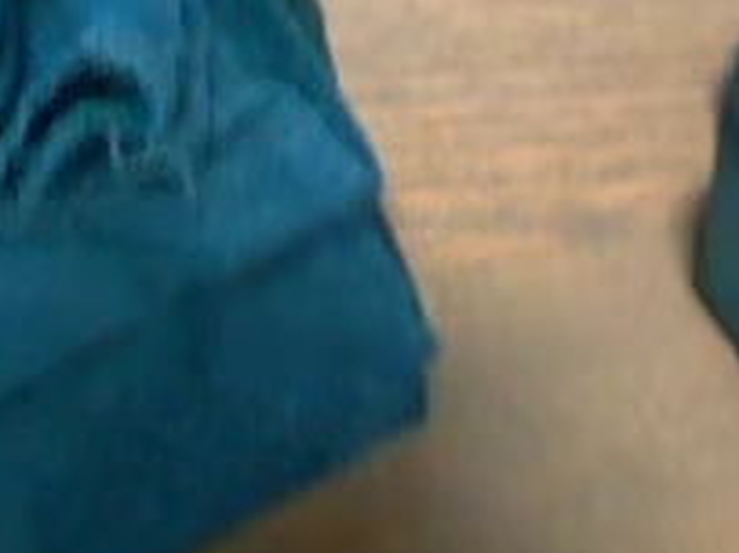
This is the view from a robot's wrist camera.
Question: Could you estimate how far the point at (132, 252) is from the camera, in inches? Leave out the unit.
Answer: 10.0

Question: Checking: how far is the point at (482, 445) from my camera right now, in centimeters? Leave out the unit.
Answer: 30.8

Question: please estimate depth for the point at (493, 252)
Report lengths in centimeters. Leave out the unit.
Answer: 34.2

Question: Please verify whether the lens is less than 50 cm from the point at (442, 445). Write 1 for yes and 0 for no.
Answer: 1

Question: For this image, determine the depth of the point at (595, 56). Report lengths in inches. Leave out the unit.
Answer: 15.1

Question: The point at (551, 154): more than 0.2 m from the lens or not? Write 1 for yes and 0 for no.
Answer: 1

